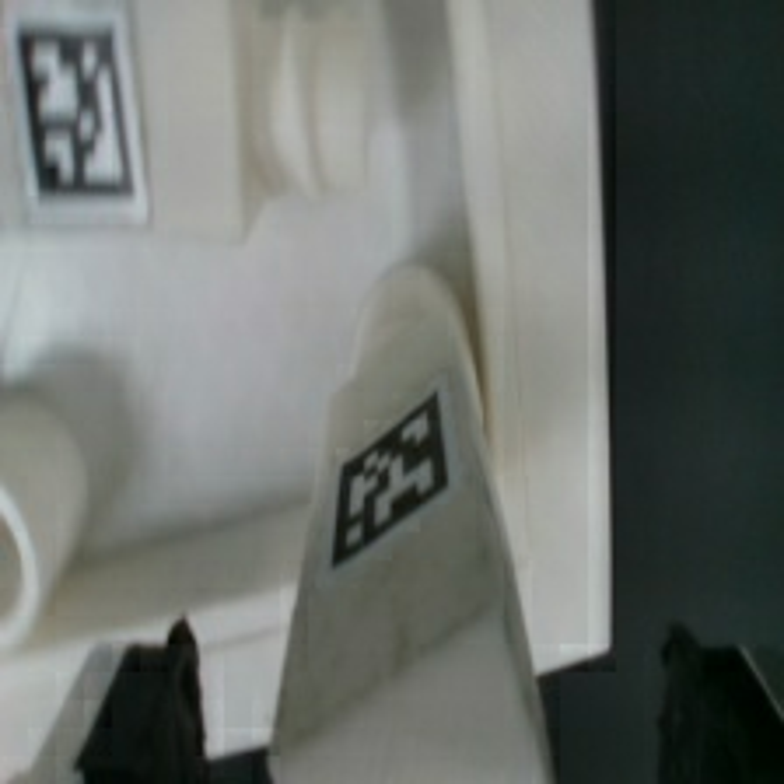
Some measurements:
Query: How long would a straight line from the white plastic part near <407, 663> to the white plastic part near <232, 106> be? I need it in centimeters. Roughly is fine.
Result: 8
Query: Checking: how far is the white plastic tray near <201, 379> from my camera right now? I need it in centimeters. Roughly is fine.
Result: 15
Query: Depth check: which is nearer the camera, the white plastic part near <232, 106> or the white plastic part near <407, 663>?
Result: white plastic part near <407, 663>
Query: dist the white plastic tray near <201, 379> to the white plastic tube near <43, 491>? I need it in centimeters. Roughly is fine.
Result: 4
